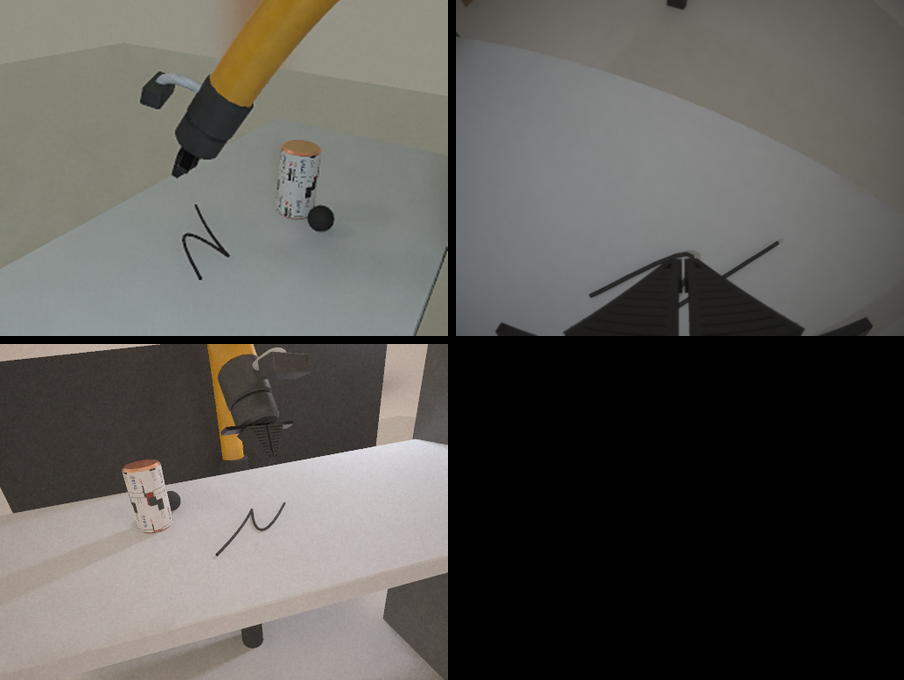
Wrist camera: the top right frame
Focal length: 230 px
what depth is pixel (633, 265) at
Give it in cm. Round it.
21 centimeters
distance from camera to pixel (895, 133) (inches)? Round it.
51 inches
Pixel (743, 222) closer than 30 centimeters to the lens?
Yes
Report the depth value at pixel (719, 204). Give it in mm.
230 millimeters
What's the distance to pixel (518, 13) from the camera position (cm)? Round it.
124 centimeters
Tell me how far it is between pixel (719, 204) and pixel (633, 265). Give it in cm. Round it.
11 centimeters
